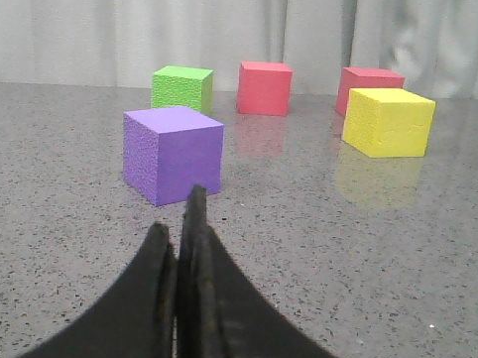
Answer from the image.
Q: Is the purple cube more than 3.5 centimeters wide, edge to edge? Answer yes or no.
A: yes
